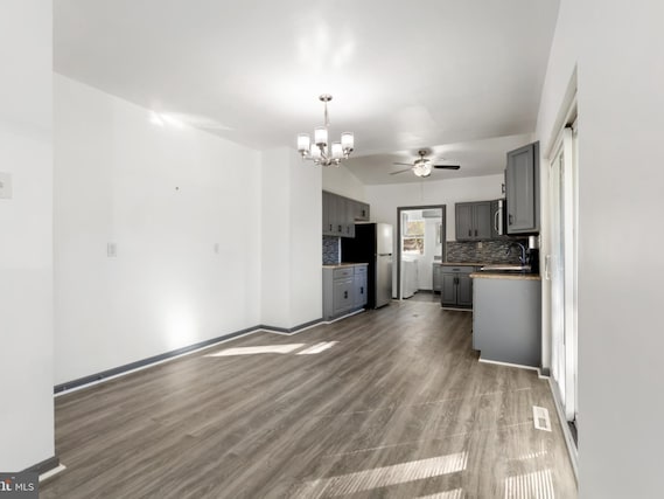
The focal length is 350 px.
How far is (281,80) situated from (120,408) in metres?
2.93

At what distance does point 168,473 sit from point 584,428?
2.00 metres

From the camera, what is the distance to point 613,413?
101 cm

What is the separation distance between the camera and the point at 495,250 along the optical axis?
7127mm

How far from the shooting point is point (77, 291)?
2.99 m

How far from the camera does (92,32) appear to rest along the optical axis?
2.30 meters

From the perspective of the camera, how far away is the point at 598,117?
45.5 inches

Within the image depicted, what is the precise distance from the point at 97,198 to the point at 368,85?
8.67 feet

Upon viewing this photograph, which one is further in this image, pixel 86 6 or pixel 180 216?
pixel 180 216

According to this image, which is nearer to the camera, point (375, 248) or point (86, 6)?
point (86, 6)

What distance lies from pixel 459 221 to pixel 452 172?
102 cm

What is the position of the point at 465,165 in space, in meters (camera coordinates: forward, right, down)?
(6.71, 2.58, -1.63)

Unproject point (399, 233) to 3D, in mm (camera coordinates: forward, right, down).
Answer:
(8120, 1591, -385)

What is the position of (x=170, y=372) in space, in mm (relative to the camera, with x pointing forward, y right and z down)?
(3408, -1591, 1210)

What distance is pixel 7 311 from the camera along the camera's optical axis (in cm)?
176

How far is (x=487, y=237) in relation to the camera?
22.7 ft

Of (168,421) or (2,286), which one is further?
(168,421)

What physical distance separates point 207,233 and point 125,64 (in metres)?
2.00

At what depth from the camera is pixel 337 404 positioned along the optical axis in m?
2.69

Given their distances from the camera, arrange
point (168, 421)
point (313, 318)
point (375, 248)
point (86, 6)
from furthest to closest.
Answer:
point (375, 248) → point (313, 318) → point (168, 421) → point (86, 6)

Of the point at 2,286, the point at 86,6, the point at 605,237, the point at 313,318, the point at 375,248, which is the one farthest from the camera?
the point at 375,248

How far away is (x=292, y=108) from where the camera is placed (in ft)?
11.7

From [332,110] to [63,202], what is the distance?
2.60 meters
